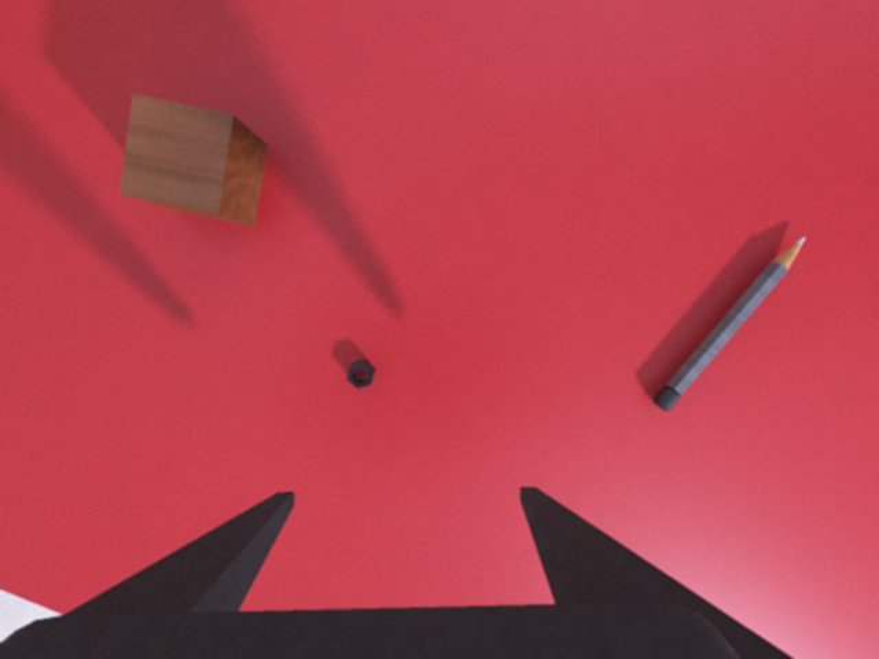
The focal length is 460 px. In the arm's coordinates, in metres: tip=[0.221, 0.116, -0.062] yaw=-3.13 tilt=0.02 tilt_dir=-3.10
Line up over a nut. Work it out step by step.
Nut: at (355, 379)
Spot straight below the gripper: (411, 456)
Offset right in the image ≈ -0.022 m
Offset up in the image ≈ 0.033 m
Image right, in the arm's axes = (cos(yaw), sin(yaw)) = (cos(-3.13), sin(-3.13)) = (-1.000, -0.012)
Image up, in the arm's axes = (-sin(yaw), cos(yaw)) = (0.012, -1.000)
Move = offset right · image right + offset up · image up = -0.022 · (-1.000, -0.012) + 0.033 · (0.012, -1.000) = (0.022, -0.033) m
New position = tip + move = (0.221, 0.116) + (0.022, -0.033) = (0.243, 0.083) m
Length of the move = √(0.022² + (-0.033)²) = 0.040 m
Lined up to begin with (within 0.02 m)? 0.040 ≥ 0.02, so no
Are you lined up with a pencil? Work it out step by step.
Pencil: at (725, 328)
Spot straight below the gripper: (411, 456)
Offset right in the image ≈ 0.123 m
Offset up in the image ≈ 0.051 m
Image right, in the arm's axes = (cos(yaw), sin(yaw)) = (cos(-3.13), sin(-3.13)) = (-1.000, -0.012)
Image up, in the arm's axes = (-sin(yaw), cos(yaw)) = (0.012, -1.000)
Move = offset right · image right + offset up · image up = 0.123 · (-1.000, -0.012) + 0.051 · (0.012, -1.000) = (-0.122, -0.052) m
New position = tip + move = (0.221, 0.116) + (-0.122, -0.052) = (0.099, 0.064) m
Length of the move = √((-0.122)² + (-0.052)²) = 0.133 m
Lined up (within 0.02 m)? 0.133 ≥ 0.02, so no
